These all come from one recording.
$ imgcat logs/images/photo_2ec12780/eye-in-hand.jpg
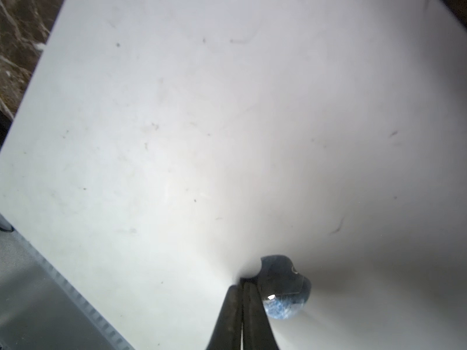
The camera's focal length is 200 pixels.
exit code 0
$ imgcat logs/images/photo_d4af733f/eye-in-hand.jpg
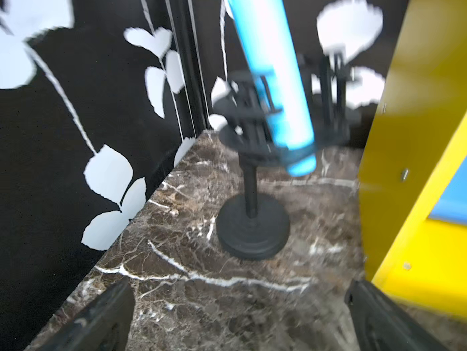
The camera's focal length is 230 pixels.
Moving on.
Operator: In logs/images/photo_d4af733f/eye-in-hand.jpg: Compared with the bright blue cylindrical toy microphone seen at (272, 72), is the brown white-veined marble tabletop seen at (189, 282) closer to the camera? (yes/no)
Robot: no
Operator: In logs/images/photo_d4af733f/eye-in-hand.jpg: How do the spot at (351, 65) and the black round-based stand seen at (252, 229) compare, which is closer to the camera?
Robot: black round-based stand seen at (252, 229)
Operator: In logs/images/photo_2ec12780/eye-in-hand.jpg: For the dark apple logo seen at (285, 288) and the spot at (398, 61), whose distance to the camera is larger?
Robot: dark apple logo seen at (285, 288)
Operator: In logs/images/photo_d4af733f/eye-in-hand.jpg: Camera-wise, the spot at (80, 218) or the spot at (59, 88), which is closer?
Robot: spot at (59, 88)
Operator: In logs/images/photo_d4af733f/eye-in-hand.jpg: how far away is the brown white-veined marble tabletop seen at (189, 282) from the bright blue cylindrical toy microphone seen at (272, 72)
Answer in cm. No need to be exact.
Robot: 25
